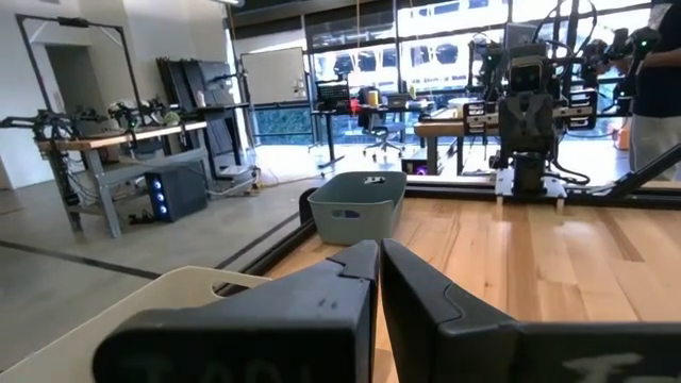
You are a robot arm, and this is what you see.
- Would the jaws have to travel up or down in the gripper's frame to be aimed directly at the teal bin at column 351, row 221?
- Down
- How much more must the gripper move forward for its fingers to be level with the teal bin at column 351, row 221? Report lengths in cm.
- About 39.5 centimeters
